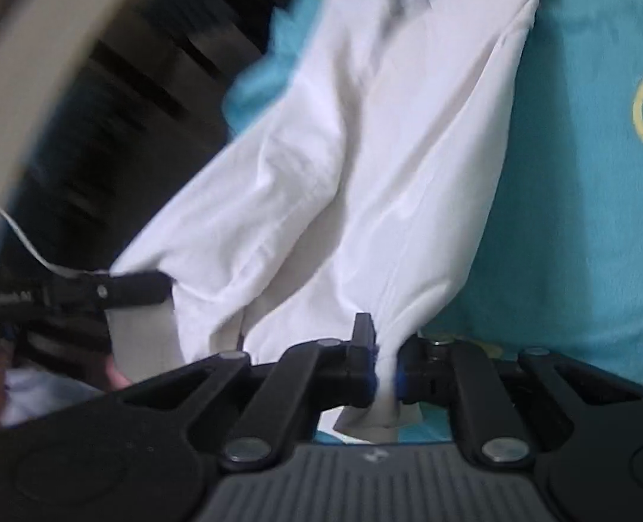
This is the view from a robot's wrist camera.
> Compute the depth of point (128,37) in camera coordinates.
1.60 m
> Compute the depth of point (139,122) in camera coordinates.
1.83 m
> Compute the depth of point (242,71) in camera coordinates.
1.44 m
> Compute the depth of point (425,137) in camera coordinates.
0.30 m
